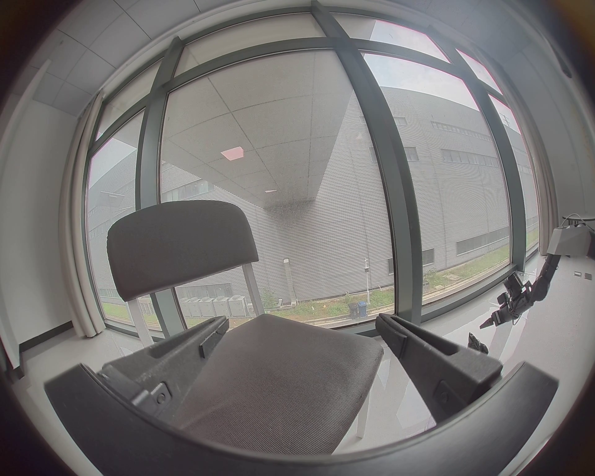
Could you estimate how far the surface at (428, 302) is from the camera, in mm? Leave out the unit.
821
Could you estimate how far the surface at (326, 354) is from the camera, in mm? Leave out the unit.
268
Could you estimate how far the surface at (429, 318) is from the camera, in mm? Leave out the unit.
745
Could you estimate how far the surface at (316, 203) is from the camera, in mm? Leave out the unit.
828
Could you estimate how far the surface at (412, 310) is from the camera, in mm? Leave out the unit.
683
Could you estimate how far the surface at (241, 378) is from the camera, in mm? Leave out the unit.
224
